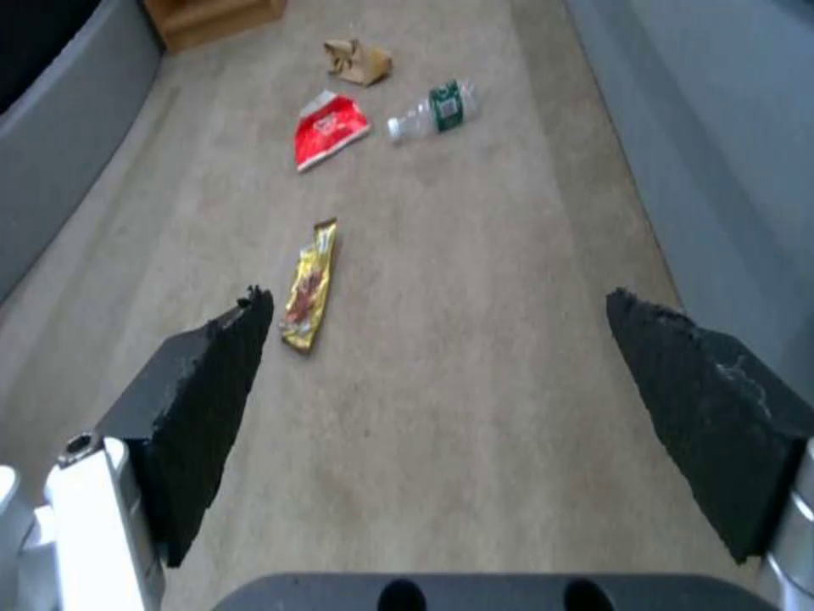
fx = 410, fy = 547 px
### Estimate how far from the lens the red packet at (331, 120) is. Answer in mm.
863 mm.

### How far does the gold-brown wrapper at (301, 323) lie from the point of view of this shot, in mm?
640 mm.

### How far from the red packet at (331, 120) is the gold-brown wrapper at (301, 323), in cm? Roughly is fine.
38 cm.

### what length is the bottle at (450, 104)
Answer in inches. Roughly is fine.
7 in.

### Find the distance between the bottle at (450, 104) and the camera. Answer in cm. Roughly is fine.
79 cm.

